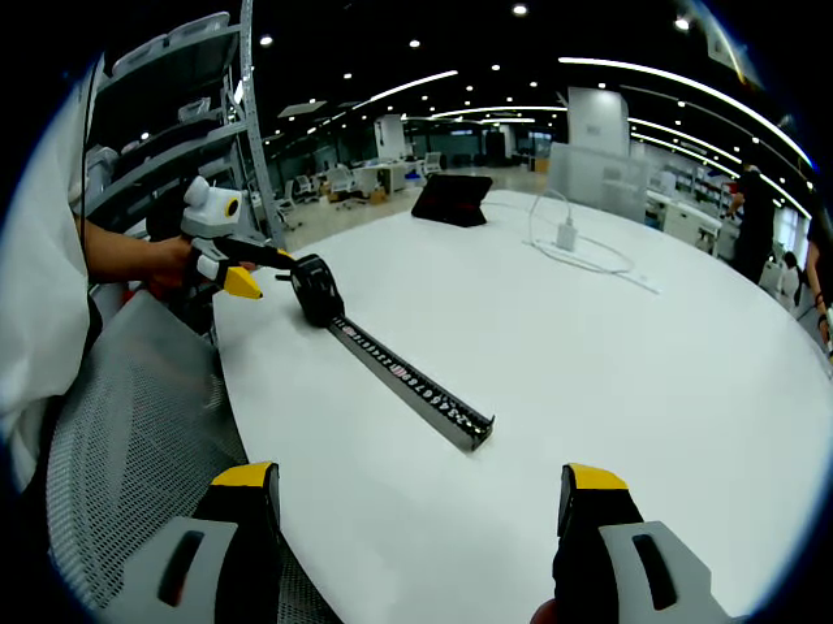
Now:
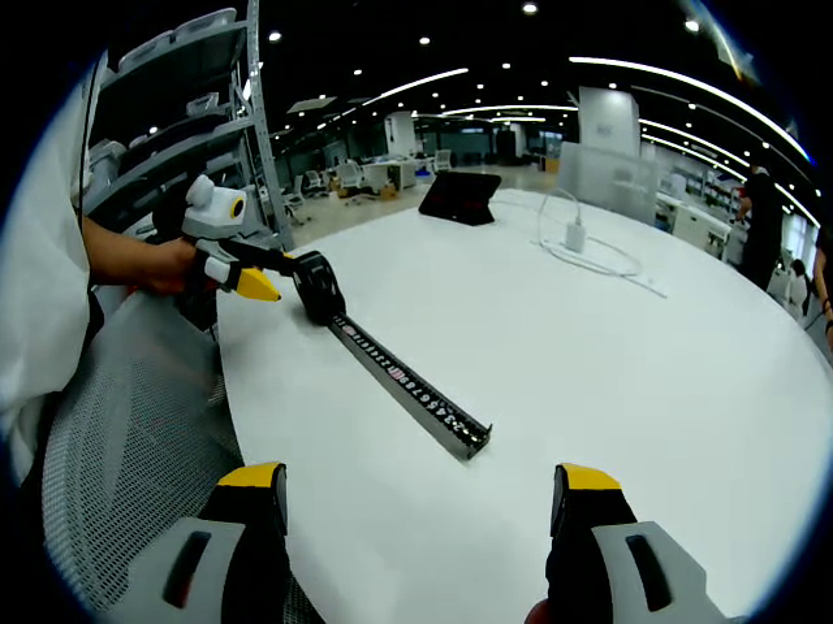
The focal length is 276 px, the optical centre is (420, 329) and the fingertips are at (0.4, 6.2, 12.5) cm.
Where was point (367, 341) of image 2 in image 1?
[368, 341]
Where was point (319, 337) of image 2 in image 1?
[318, 337]
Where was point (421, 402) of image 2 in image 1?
[423, 397]
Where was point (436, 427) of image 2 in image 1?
[440, 420]
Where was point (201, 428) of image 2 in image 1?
[202, 431]
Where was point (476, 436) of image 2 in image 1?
[479, 428]
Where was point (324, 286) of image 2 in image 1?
[323, 288]
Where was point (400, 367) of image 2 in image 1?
[401, 365]
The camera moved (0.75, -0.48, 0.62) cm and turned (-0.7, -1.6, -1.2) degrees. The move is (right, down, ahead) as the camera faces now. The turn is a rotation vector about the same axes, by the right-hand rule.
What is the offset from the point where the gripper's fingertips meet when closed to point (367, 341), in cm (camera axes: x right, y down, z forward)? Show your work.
Match in image 1: (368, 341)
Lens distortion: small
Corrected for the turn = (368, 341) rotated by (0.7, 1.6, 1.2) degrees = (376, 337)
Shift in x = 376 - 367 = 9 px, too small to triangulate
Depth ≈ 28.7 cm
Right of the camera = (x - centre x) × depth / focal length = (367 - 420) × 28.7 / 276 = -5.5 cm
Down from the camera = (y - centre y) × depth / focal length = (341 - 329) × 28.7 / 276 = 1.2 cm
Offset = (right, down, depth) - fingertips = (-5.5, 1.2, 28.7) - (0.4, 6.2, 12.5) = (-5.9, -5.0, 16.2) cm
Between the fingers? no
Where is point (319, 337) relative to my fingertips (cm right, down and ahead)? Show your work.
Match in image 1: (318, 337)
Lens distortion: small
Corrected for the turn = (318, 337) rotated by (0.7, 1.6, 1.2) degrees = (327, 332)
Shift in x = 327 - 319 = 8 px, too small to triangulate
Depth ≈ 31.4 cm
Right of the camera ≈ -12.0 cm
Down from the camera ≈ 0.9 cm
Offset = (right, down, depth) - fingertips = (-12.0, 0.9, 31.4) - (0.4, 6.2, 12.5) = (-12.4, -5.3, 18.9) cm
Between the fingers? no
